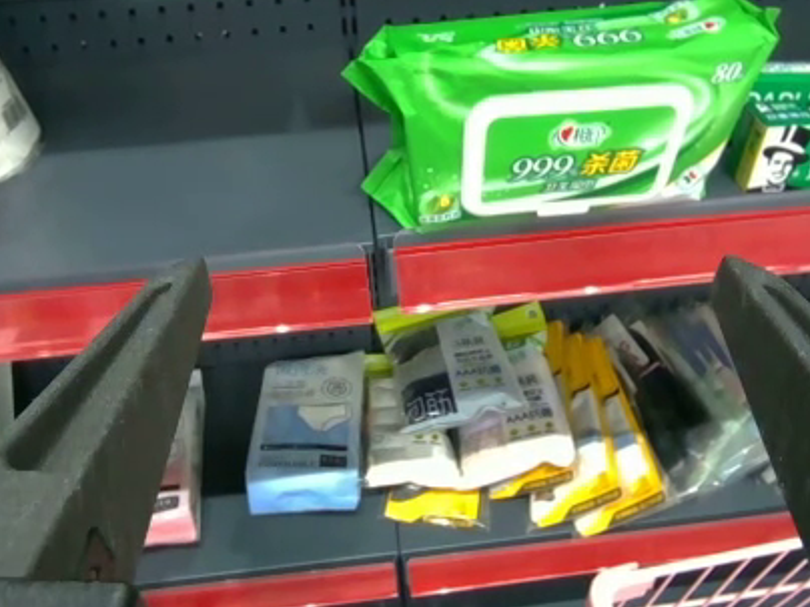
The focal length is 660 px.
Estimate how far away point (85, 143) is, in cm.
47.5
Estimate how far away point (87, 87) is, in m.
0.537
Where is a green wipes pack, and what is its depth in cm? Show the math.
Location: (562, 111)
Edge pixels: (393, 129), (748, 90)
Size in the image = √((748 − 393)² + (129 − 90)²) = 357 px
Physical size ≈ 18.8 cm
Distance from the camera = focal length × physical size / size in the image = 660 × 18.8 / 357 = 34.8 cm
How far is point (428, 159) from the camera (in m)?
0.337
